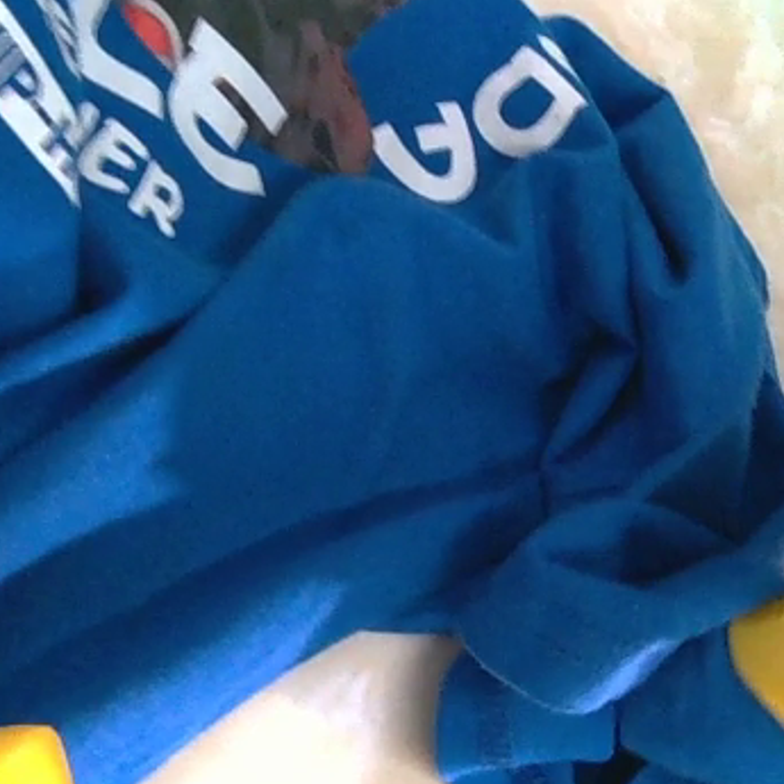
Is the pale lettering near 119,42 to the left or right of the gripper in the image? Left
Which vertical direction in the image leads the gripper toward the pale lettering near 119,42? Up
